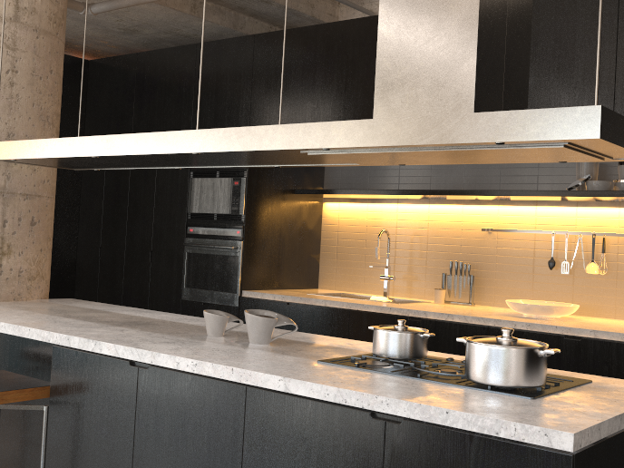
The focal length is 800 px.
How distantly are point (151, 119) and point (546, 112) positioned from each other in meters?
5.45

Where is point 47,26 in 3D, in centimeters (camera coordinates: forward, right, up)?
(466, -153, 120)

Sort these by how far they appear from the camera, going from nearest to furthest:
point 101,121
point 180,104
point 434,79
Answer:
point 434,79, point 180,104, point 101,121

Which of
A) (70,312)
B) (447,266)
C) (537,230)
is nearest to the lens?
(70,312)

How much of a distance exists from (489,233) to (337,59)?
1.77 meters

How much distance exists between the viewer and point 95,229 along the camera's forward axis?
302 inches

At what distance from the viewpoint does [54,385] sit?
3289 mm

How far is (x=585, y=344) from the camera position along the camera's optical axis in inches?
185

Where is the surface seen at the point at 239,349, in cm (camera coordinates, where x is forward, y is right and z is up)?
(309, -28, -44)

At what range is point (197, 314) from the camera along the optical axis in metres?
6.75

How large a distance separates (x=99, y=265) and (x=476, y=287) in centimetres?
355

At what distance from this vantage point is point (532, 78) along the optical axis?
16.3 feet

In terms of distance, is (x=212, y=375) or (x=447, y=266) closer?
(x=212, y=375)

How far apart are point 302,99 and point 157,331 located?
3.05 metres

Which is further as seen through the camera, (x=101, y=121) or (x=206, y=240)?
(x=101, y=121)

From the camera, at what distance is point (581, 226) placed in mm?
5759

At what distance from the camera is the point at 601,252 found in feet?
18.6

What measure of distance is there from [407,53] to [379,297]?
4.09 metres

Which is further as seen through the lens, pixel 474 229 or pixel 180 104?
pixel 180 104

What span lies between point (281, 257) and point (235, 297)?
59cm

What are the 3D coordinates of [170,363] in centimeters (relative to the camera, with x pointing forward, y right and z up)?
(286, -50, -46)

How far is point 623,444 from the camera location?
225 centimetres

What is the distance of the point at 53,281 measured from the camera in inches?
301
